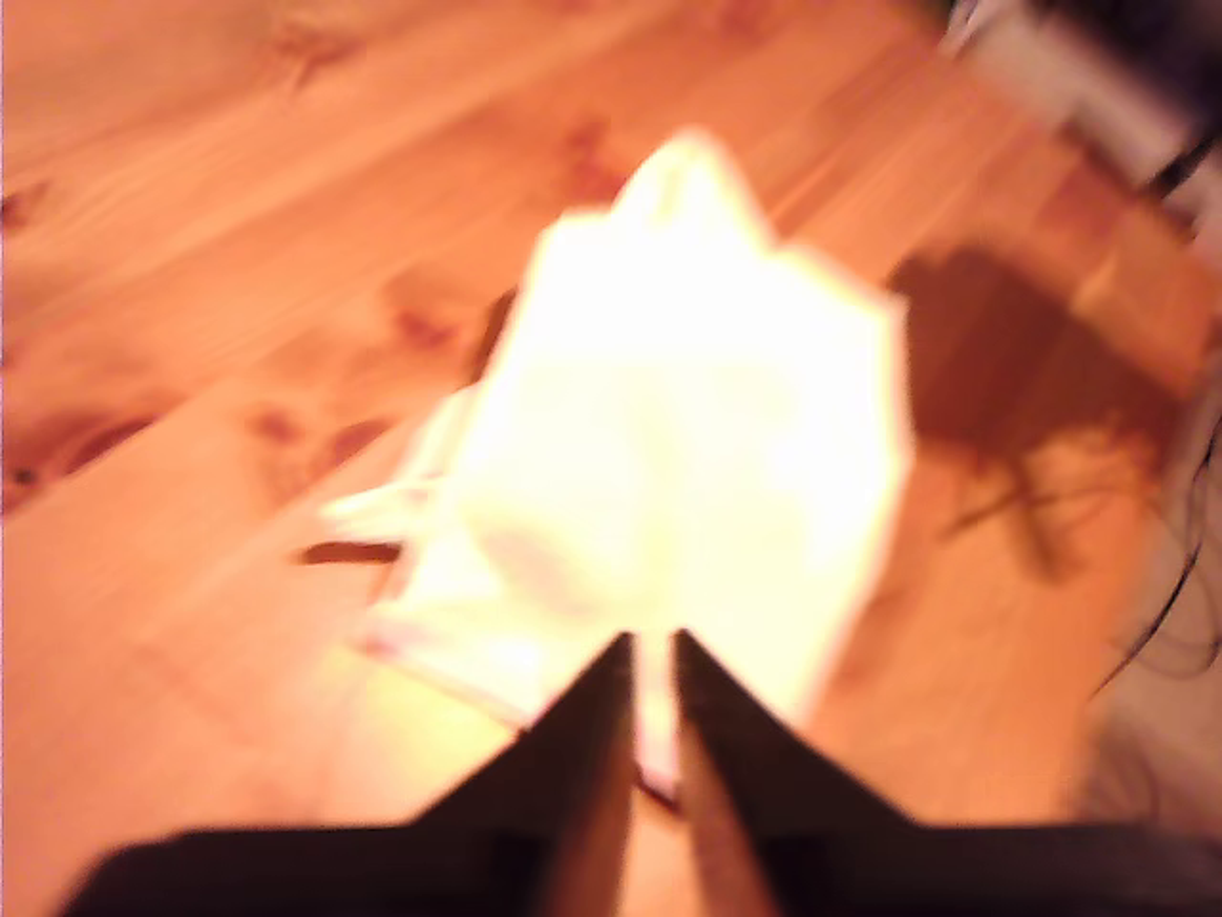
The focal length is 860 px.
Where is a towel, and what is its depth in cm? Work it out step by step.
Location: (686, 461)
Edge pixels: (491, 356), (848, 637)
Span in the image = √((848 - 491)² + (637 - 356)²) = 454 px
Real span ≈ 15.5 cm
Distance = focal length · real span / span in the image = 860 · 15.5 / 454 = 29.4 cm
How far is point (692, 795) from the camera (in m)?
0.106
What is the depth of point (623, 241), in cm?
33.6
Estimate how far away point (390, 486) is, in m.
0.260
